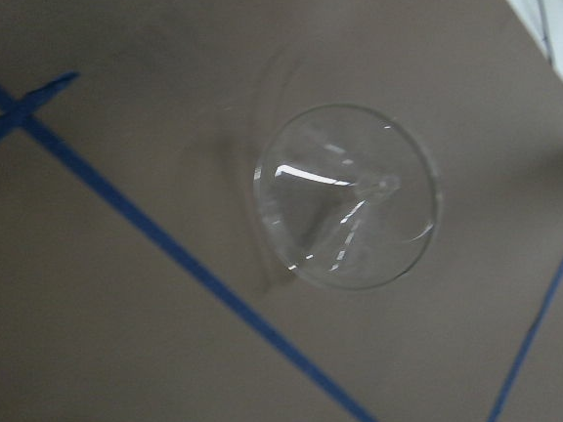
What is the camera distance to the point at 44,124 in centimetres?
23.5

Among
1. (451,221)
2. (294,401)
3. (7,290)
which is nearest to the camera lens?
(7,290)

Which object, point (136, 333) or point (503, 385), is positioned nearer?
point (136, 333)

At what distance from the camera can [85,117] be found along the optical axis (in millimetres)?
242

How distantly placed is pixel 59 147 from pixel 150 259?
0.076m

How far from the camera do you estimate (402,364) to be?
0.957ft

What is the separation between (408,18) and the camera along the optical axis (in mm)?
314

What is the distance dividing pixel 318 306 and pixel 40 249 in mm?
158

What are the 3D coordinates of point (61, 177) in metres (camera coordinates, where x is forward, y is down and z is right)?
(0.235, -0.018, -0.115)

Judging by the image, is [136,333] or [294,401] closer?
[136,333]

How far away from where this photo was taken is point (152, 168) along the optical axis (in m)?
0.253

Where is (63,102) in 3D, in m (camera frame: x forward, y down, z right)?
(0.239, -0.058, -0.115)

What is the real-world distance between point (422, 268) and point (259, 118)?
0.482 ft

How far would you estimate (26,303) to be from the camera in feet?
0.744

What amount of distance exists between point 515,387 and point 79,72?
1.175 ft

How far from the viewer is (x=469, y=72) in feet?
1.080

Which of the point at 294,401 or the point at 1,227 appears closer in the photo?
the point at 1,227

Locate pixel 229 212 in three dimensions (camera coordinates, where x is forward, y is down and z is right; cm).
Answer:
(26.6, 0.1, -3.1)

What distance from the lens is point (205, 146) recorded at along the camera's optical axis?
264 mm

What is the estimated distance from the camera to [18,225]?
0.227m

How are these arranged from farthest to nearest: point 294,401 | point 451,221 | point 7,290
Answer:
point 451,221
point 294,401
point 7,290

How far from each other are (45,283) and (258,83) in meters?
0.163

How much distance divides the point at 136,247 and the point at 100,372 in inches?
2.66
